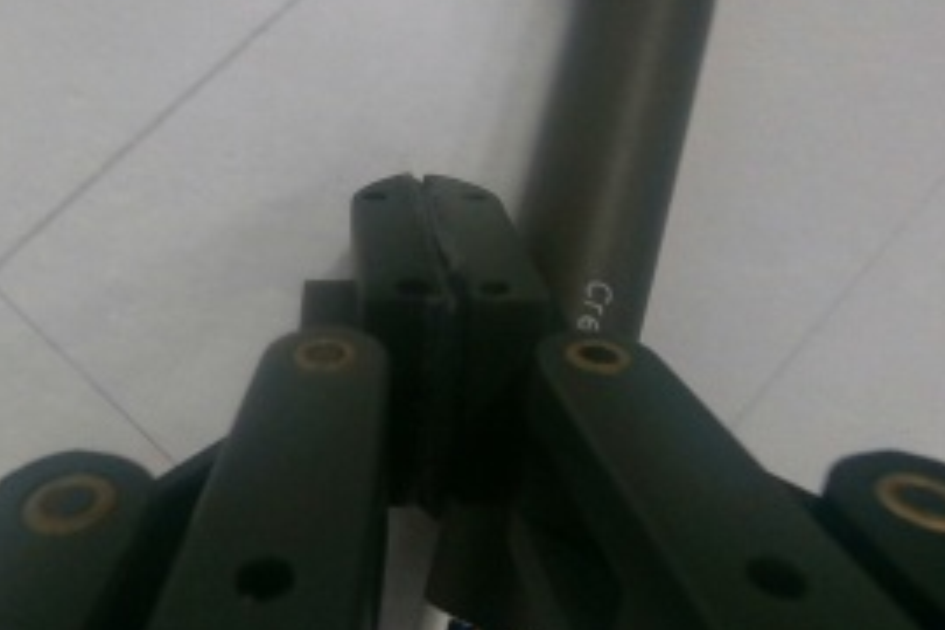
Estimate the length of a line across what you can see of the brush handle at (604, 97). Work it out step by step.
Real size ≈ 1.9 cm
Endpoints: (553, 85), (689, 119)
Size in the image = √((689 - 553)² + (119 - 85)²) = 140 px
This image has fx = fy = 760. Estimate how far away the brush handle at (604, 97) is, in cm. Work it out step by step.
Distance from the camera = focal length · real size / size in the image = 760 · 1.9 / 140 = 10.3 cm
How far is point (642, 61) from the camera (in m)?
0.104
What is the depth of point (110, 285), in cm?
10.3
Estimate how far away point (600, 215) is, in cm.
10.0
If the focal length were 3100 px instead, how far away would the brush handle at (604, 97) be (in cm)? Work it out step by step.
Distance from the camera = focal length · real size / size in the image = 3100 · 1.9 / 140 = 42.1 cm
